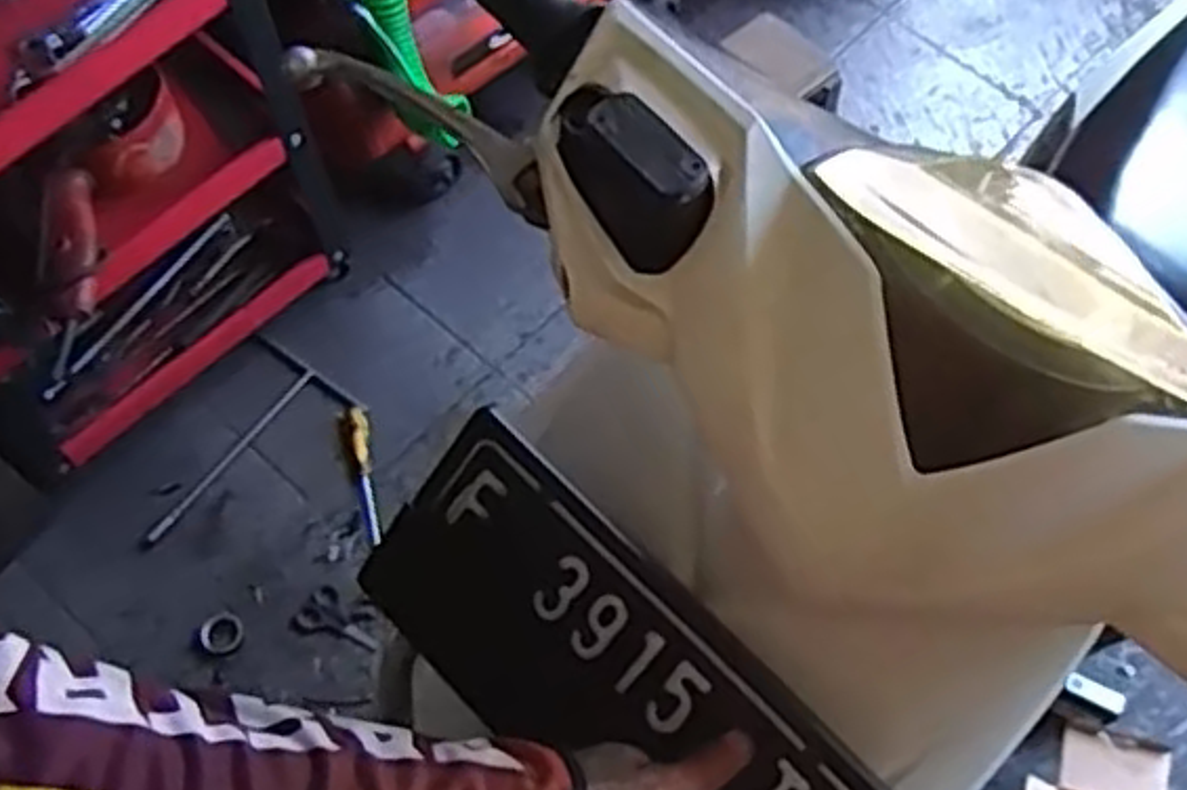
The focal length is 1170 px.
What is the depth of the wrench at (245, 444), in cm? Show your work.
Edges: (141, 548), (357, 398)
Actual size across the view ≈ 34.1 cm
Size in pixels = √((357 - 141)² + (548 - 398)²) = 263 px
Depth = focal length · actual size / size in pixels = 1170 · 34.1 / 263 = 151.7 cm
